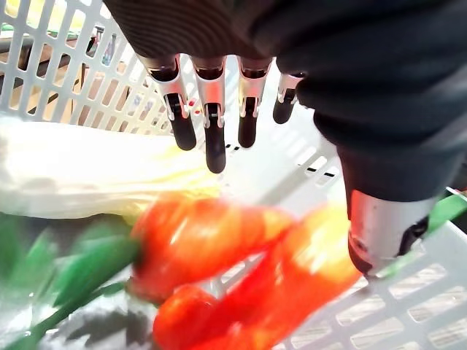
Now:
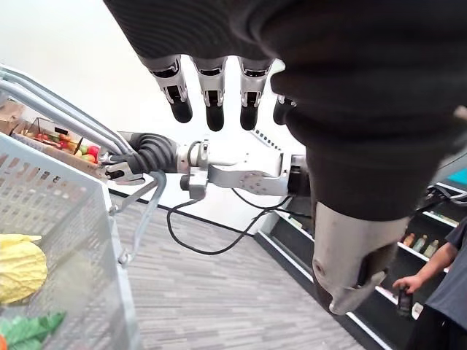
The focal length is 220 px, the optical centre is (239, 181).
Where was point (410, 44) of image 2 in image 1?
on the gripper
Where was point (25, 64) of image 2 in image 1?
hidden
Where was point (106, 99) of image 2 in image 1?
hidden
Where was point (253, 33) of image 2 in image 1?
on the gripper
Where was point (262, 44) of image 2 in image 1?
on the gripper
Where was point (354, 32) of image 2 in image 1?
on the gripper
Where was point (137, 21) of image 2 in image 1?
on the gripper
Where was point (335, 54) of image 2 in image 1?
on the gripper
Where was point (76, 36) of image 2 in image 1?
out of view
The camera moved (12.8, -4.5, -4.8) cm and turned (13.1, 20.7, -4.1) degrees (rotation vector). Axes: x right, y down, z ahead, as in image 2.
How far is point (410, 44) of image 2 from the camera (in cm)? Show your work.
Match in image 1: it moves with the camera, so can't triangulate
Estimated depth ≈ 4.5 cm
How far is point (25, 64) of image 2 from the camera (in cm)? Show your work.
Match in image 1: hidden, so can't triangulate
Estimated depth ≈ 123.3 cm
